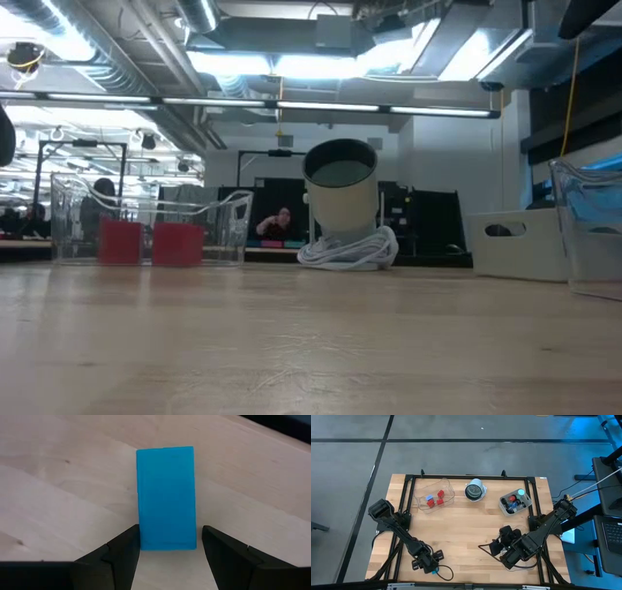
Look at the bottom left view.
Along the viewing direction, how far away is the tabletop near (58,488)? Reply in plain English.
It's about 11.0 cm away.

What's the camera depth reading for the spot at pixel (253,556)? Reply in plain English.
About 6.4 cm.

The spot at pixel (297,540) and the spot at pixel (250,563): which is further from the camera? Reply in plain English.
The spot at pixel (297,540) sits farther back.

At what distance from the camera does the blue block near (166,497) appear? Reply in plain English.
It's roughly 9.0 cm from the lens.

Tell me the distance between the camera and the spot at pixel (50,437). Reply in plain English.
10.9 cm.

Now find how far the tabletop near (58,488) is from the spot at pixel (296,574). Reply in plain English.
It comes to 13.0 cm.

